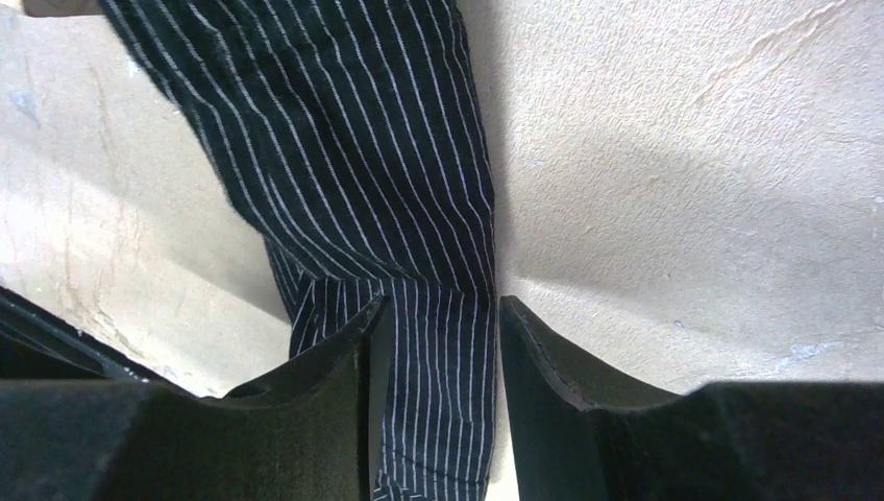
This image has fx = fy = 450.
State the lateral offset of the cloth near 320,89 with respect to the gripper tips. 1.4 in to the left.
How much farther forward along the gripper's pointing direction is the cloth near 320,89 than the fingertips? 1.5 in ahead.
